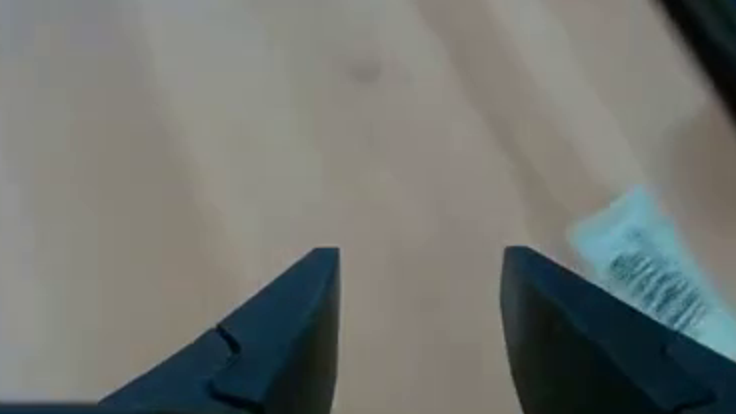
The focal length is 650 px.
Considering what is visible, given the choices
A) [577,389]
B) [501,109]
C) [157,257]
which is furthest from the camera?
[501,109]

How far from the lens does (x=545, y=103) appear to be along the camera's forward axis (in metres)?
0.227

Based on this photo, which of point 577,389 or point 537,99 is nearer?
point 577,389

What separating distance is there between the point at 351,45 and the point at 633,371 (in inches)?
7.03

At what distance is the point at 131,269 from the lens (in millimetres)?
188

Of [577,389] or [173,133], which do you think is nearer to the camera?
[577,389]

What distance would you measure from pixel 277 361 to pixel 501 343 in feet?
0.458

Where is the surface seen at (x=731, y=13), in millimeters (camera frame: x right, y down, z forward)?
(140, -75, 246)

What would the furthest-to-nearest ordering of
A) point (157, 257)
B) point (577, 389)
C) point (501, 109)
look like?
point (501, 109)
point (157, 257)
point (577, 389)

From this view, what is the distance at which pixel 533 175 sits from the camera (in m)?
0.217

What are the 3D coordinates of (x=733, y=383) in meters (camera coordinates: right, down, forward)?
(0.035, 0.017, 0.063)

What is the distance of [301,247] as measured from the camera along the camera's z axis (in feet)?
0.648

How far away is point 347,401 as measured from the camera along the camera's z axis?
18.5 cm

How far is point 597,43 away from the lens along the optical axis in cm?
24.0

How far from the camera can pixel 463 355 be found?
0.634 feet

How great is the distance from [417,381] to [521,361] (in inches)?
3.80

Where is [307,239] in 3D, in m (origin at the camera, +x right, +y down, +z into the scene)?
(-0.019, 0.010, 0.199)

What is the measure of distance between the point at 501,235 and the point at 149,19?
0.456ft

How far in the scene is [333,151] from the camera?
210mm

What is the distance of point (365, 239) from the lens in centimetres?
20.1

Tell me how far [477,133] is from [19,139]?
146mm

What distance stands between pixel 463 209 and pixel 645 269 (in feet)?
0.204

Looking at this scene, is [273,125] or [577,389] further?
[273,125]
